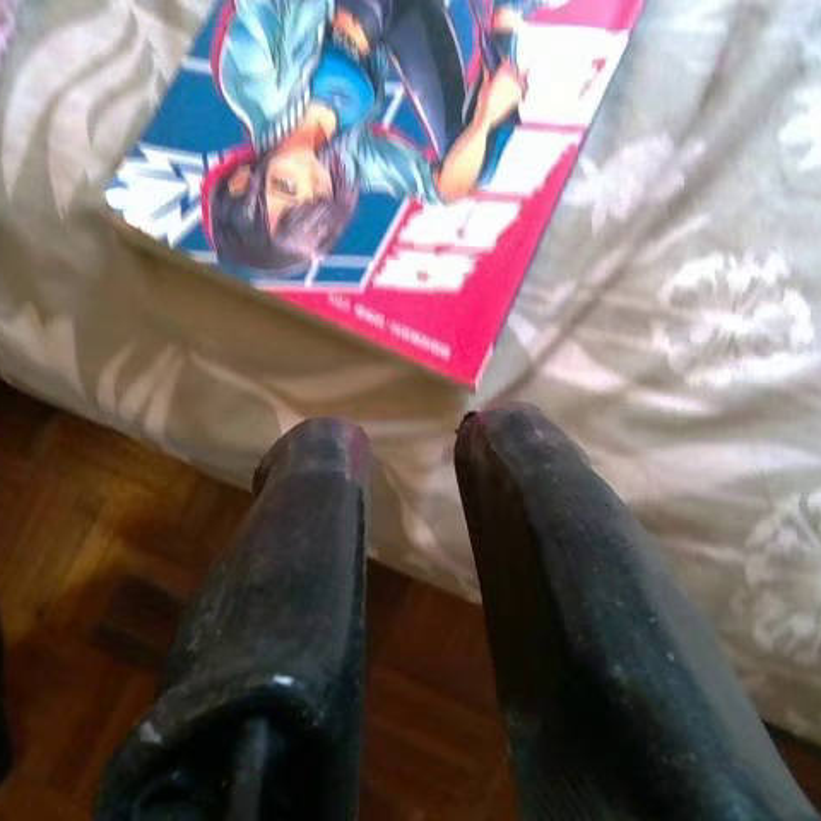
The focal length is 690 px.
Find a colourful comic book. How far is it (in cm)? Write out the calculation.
Position in the image: (361, 161)
Edges: (199, 38), (557, 195)
Apparent size = √((557 - 199)² + (195 - 38)²) = 391 px
Physical size ≈ 12.6 cm
Distance from the camera = focal length · physical size / apparent size = 690 · 12.6 / 391 = 22.2 cm
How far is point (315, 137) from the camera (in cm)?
21.7
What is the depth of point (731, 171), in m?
0.231
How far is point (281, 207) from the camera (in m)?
0.215
